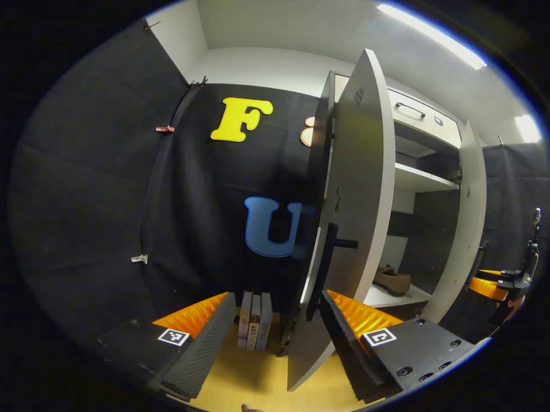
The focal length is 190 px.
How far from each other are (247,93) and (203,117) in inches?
13.10

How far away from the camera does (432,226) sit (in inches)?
19.81

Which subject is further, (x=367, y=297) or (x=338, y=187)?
(x=367, y=297)

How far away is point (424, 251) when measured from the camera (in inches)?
20.34

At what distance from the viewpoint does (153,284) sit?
0.724 m

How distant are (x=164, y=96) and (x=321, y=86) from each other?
1.004 m

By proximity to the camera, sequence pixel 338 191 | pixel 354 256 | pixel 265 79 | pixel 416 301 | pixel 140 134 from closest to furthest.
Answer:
pixel 354 256 < pixel 338 191 < pixel 416 301 < pixel 140 134 < pixel 265 79

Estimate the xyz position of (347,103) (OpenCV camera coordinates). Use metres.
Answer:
(0.151, -0.247, 0.308)

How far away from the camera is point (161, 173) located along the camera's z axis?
790mm

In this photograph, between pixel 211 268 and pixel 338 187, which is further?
pixel 211 268

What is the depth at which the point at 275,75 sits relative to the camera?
977mm

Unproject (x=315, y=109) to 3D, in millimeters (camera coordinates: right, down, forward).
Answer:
(253, -703, 997)

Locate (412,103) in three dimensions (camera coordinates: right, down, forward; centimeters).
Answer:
(48.1, -41.5, 40.4)

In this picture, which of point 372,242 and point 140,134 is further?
point 140,134

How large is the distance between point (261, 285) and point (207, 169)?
0.742 m

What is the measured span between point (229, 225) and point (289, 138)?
2.061 ft

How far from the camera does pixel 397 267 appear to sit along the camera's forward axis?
2.158ft

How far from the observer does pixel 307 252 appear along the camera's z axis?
0.409 meters

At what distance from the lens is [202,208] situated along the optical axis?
85.8cm

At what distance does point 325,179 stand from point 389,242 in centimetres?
50.9

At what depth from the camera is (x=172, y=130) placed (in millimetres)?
820

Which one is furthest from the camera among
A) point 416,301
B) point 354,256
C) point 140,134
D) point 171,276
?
point 171,276

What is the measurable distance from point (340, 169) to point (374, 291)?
0.494 meters
